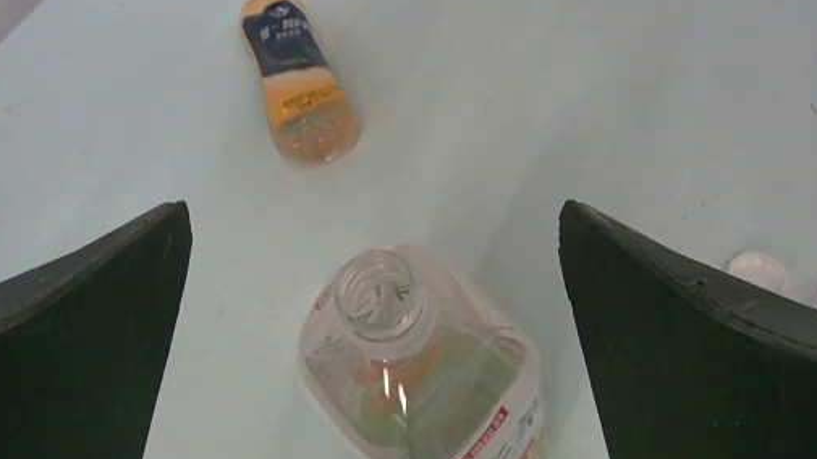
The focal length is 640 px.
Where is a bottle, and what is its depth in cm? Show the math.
Pixel: (414, 367)
Edge pixels: (359, 455), (501, 314)
Size in pixels = √((501 - 359)² + (455 - 314)²) = 200 px
Actual size ≈ 6.9 cm
Depth = focal length × actual size / size in pixels = 640 × 6.9 / 200 = 22.1 cm
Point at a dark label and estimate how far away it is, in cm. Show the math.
Pixel: (279, 33)
Edge pixels: (254, 52), (309, 29)
Size in pixels = √((309 - 254)² + (52 - 29)²) = 60 px
Actual size ≈ 5.1 cm
Depth = focal length × actual size / size in pixels = 640 × 5.1 / 60 = 54.4 cm
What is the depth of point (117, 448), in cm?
10.9
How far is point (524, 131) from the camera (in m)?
0.478
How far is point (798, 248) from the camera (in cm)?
37.7
